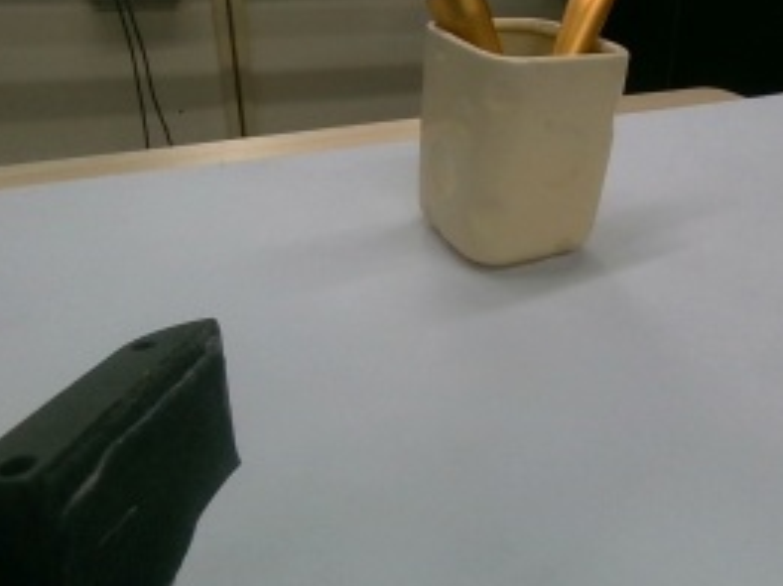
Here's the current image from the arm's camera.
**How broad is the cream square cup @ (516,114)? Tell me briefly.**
Side to side, the width of the cream square cup @ (516,114) is about 9.6 cm.

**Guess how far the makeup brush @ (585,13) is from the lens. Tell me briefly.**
From the lens, the makeup brush @ (585,13) is about 31.3 cm away.

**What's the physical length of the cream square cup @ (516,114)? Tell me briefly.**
The estimated length of the cream square cup @ (516,114) is 13.6 cm.

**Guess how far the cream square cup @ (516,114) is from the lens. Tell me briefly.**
The cream square cup @ (516,114) appears at a camera distance of 28.8 cm.

